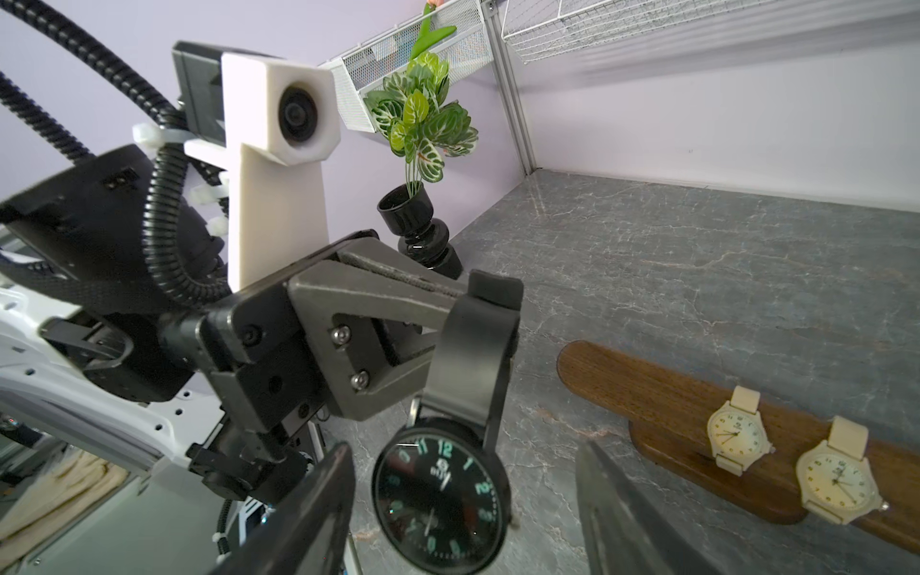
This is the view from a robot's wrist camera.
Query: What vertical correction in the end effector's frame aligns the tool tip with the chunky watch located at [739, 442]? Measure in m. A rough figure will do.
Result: 0.10 meters down.
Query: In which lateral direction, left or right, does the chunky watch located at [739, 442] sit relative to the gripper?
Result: Right!
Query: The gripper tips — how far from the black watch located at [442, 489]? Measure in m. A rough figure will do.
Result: approx 0.01 meters
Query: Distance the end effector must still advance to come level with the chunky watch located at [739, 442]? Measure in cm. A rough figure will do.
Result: 9 centimeters forward.
